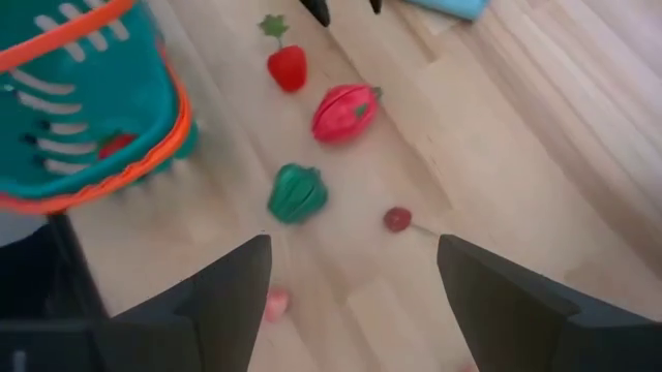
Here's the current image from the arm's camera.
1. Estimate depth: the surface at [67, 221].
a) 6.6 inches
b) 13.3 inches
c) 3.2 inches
b)
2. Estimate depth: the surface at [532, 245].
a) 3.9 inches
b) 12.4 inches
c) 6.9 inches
b)
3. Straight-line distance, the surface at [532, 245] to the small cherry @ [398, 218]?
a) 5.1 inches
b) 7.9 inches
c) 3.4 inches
a)
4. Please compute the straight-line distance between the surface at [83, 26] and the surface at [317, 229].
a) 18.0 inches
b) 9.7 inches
b)
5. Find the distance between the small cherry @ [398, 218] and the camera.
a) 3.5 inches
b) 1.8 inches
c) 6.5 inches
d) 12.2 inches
d)
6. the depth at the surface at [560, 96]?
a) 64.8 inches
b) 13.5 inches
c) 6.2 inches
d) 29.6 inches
b)
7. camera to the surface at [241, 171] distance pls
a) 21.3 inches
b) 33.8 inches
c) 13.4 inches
c)
